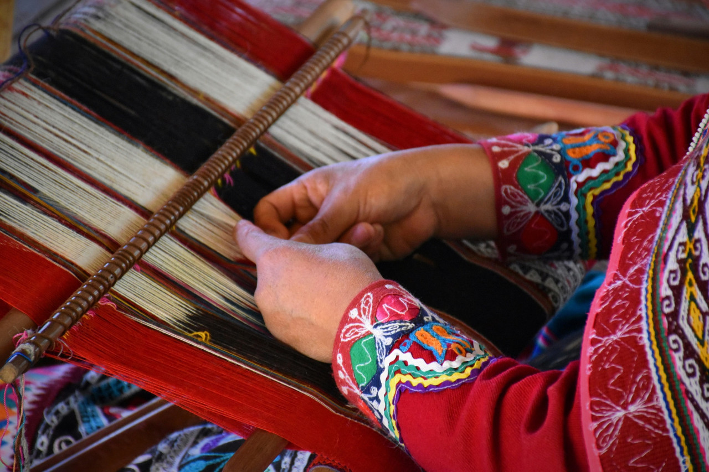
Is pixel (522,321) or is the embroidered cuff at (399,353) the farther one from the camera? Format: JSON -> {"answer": "pixel (522,321)"}
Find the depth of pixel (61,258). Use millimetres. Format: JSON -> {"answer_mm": 904}
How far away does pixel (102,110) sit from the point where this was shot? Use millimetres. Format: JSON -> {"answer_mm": 1037}
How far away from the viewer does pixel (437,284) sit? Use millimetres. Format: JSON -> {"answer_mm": 1043}
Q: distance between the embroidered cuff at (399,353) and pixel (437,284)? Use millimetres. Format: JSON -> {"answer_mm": 229}
